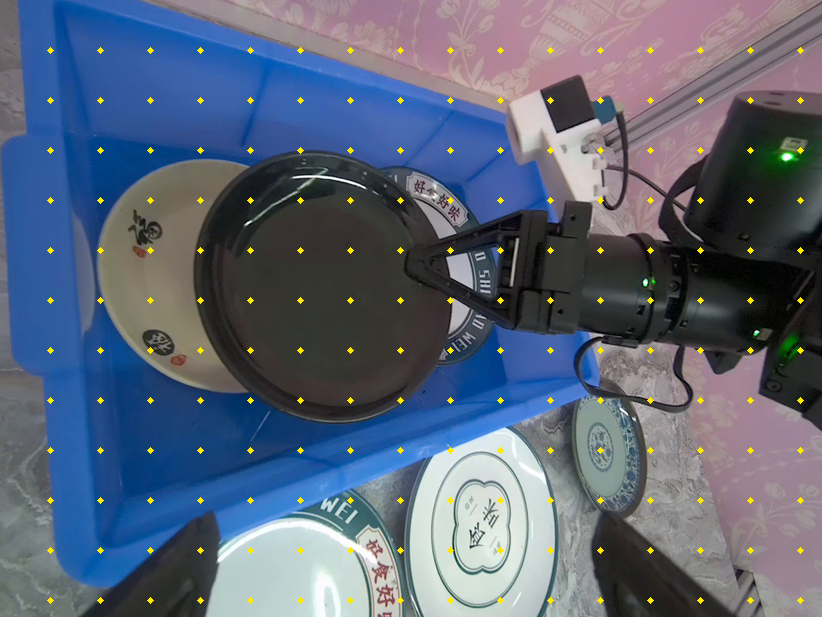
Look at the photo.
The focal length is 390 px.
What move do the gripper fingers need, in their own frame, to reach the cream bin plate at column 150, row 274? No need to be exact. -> Travel 15 centimeters to the left, 0 centimeters up and 16 centimeters forward.
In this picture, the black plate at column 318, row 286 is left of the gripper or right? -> Easy: left.
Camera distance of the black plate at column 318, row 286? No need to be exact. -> I'd estimate 23 centimeters.
